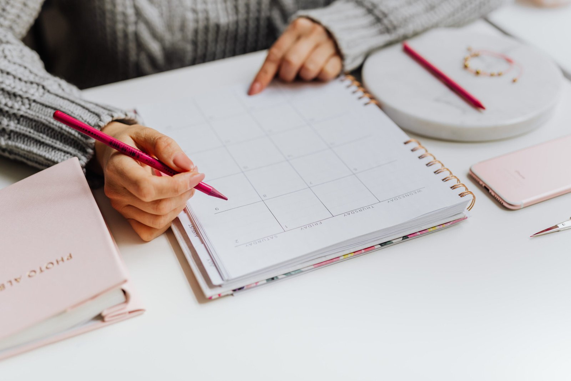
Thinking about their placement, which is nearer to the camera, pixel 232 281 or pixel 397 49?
pixel 232 281

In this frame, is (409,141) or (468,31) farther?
(468,31)

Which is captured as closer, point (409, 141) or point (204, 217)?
point (204, 217)

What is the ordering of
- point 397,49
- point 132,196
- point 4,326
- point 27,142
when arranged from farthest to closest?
point 397,49 → point 27,142 → point 132,196 → point 4,326

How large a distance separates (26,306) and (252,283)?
197 mm

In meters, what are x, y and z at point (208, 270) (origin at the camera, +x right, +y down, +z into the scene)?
(-0.08, 0.08, 0.43)

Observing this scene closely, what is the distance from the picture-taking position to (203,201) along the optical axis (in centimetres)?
51

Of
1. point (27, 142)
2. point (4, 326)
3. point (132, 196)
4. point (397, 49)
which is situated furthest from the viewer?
point (397, 49)

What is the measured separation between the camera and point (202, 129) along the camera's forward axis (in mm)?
610

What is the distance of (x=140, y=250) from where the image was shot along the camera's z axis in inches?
19.1

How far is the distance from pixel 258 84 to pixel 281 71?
0.05 meters

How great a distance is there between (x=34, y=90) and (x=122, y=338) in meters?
0.36

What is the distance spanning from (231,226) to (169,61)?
56 centimetres

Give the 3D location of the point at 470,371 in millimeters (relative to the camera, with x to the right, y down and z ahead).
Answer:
(160, 156, 385)

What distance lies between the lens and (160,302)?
17.2 inches

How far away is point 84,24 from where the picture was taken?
869 millimetres

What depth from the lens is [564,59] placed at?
782mm

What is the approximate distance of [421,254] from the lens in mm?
474

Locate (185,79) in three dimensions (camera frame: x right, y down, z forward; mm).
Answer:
(-164, -182, 733)

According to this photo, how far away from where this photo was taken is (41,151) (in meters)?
0.55

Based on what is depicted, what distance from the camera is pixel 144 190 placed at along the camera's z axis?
434 millimetres

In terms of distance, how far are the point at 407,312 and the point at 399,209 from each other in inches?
4.5

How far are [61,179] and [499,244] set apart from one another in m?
0.48
